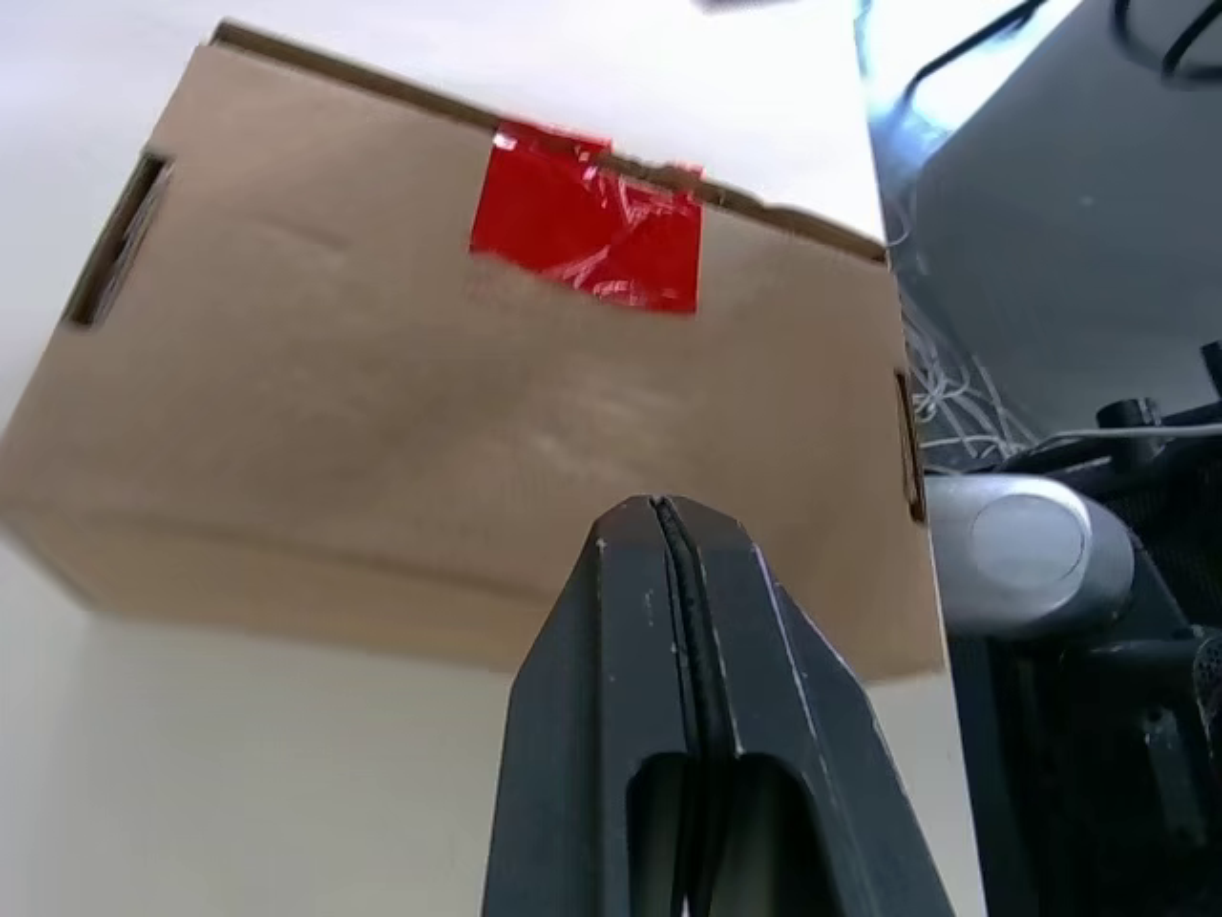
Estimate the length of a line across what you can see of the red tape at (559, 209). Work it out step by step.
Actual span ≈ 3.7 cm
Edges: (482, 190), (699, 245)
Span in the image = √((699 − 482)² + (245 − 190)²) = 224 px
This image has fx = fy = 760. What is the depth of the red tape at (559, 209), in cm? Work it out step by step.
Distance from the camera = focal length × actual span / span in the image = 760 × 3.7 / 224 = 12.6 cm
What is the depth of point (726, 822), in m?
0.06
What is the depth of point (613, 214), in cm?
12.7
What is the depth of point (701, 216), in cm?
13.0
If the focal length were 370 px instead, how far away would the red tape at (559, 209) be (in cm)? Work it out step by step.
Distance from the camera = focal length × actual span / span in the image = 370 × 3.7 / 224 = 6.1 cm
